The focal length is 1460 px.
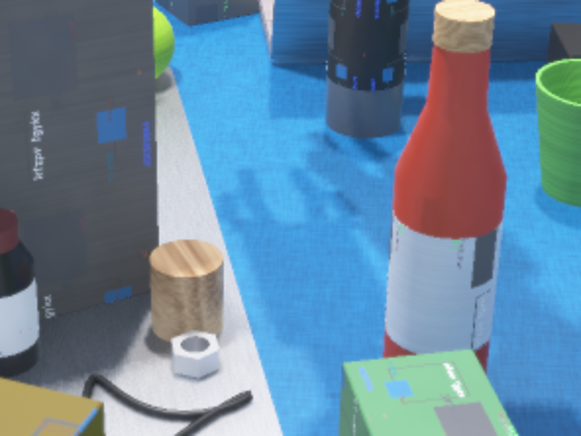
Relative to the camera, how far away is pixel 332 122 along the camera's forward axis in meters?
1.12

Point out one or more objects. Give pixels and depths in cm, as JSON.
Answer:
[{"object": "nut", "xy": [195, 354], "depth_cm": 83.8}, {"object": "bottle", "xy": [369, 28], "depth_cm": 106.8}]

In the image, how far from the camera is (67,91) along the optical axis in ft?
2.71

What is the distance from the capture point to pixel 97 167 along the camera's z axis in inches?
33.78

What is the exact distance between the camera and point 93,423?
0.49 m
